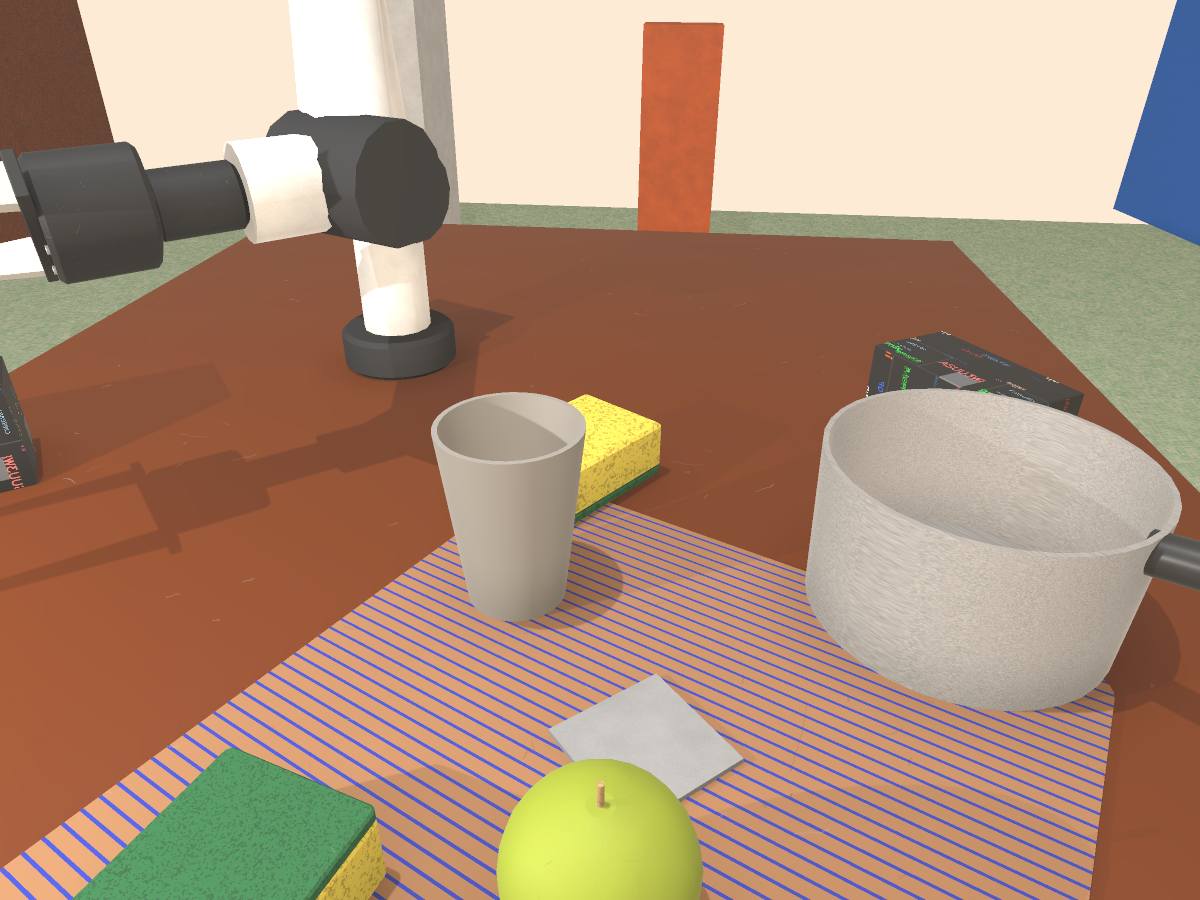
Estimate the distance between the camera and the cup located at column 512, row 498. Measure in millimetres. ~411 millimeters
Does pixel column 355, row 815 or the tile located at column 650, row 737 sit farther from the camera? The tile located at column 650, row 737
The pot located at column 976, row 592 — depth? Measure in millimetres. ~378 millimeters
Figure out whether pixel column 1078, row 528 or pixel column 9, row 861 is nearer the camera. Pixel column 9, row 861
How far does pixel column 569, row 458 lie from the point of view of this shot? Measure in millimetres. ~417 millimeters
